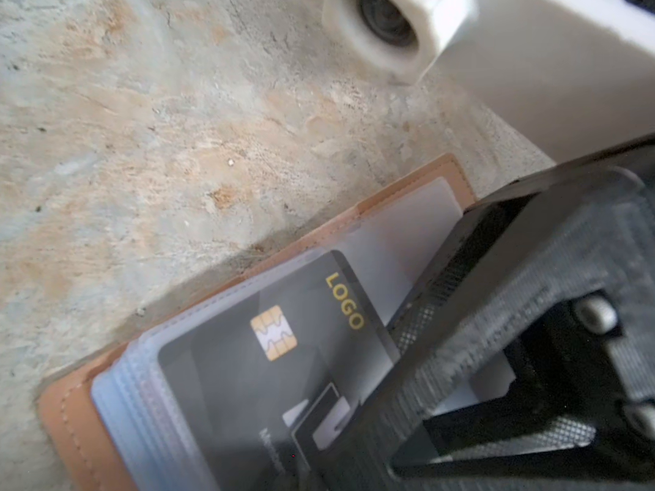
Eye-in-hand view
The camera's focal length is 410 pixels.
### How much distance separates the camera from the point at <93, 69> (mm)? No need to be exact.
110

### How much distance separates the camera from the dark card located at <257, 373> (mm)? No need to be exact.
99

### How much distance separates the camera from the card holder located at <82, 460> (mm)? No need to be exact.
84

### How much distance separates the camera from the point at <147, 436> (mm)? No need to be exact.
89

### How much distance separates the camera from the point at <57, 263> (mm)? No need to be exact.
92

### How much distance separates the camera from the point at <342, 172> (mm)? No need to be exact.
146

